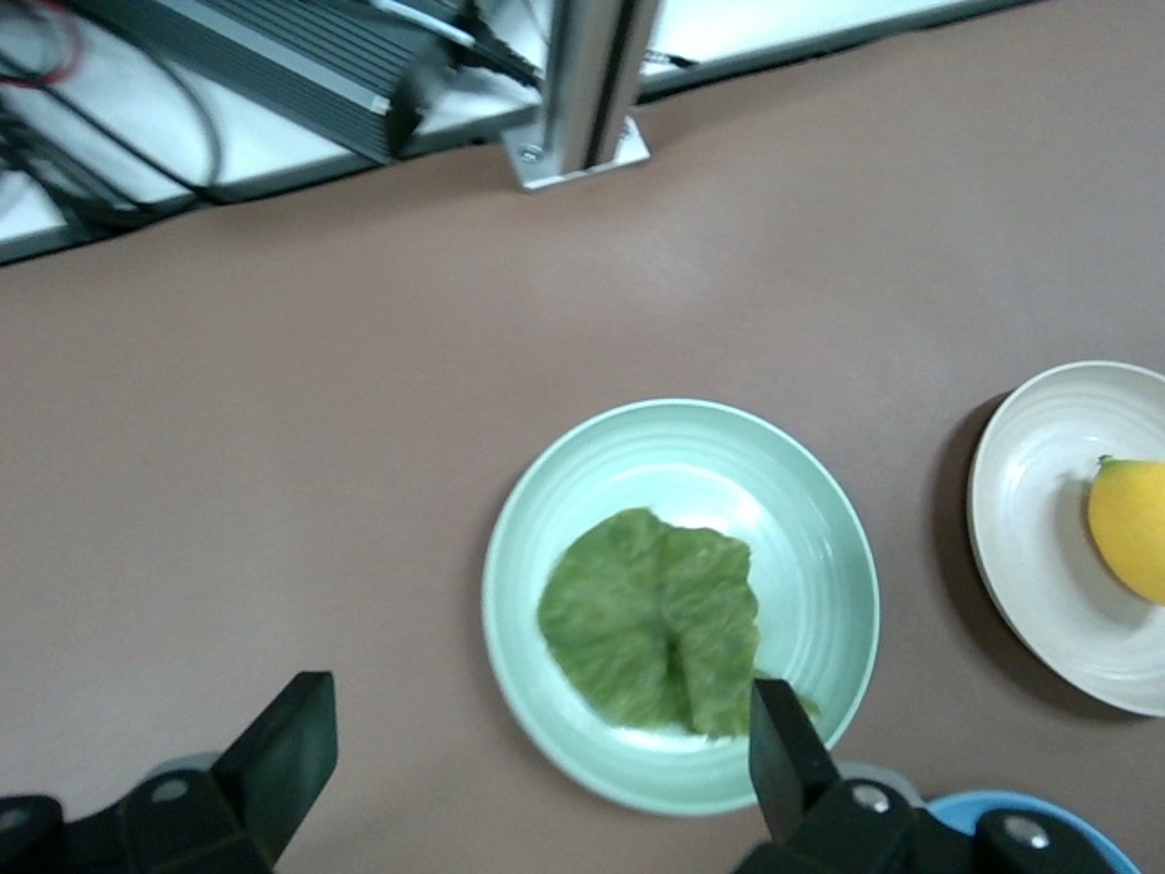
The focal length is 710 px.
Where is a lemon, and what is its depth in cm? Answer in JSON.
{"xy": [1133, 525], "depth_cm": 38.3}
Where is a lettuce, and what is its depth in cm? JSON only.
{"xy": [647, 621], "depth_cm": 34.7}
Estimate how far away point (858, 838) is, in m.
0.095
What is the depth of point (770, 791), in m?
0.132
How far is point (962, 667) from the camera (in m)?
0.386
